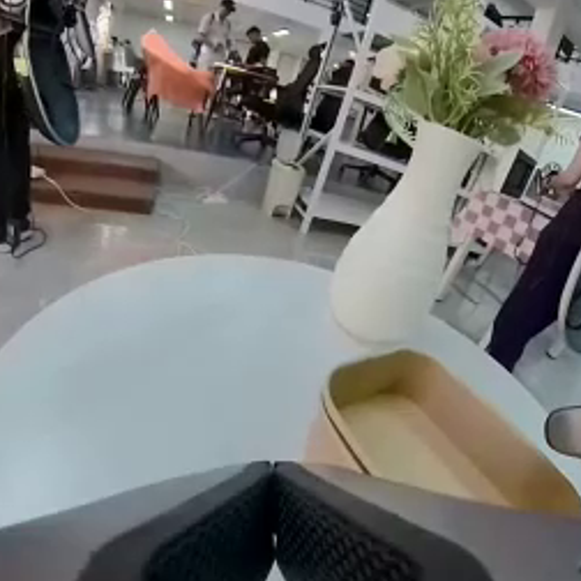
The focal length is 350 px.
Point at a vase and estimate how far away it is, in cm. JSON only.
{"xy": [388, 270], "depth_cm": 28.2}
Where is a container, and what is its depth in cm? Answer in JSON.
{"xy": [400, 418], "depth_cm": 22.6}
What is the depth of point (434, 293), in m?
0.307
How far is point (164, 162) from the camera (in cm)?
243.6
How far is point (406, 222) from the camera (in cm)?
27.1
